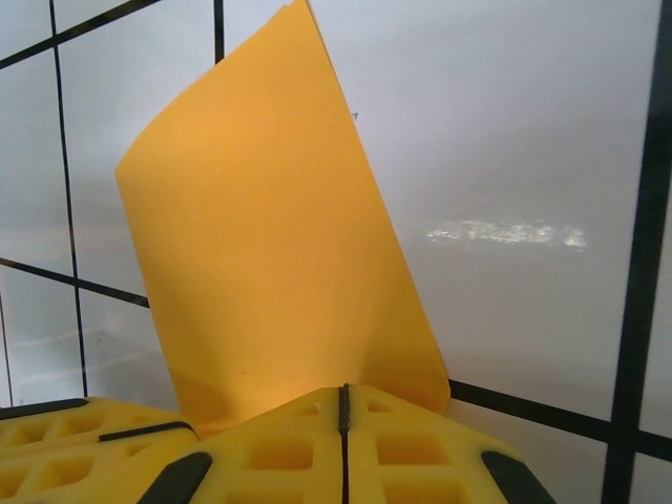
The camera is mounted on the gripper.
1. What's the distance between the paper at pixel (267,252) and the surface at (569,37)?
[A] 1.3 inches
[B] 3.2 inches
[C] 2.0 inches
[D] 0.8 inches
B
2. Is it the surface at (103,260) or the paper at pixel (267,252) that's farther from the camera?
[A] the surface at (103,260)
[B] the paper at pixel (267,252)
A
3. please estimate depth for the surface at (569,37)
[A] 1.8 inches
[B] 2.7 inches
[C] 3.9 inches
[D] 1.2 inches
B
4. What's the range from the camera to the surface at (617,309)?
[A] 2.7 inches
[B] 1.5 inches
A
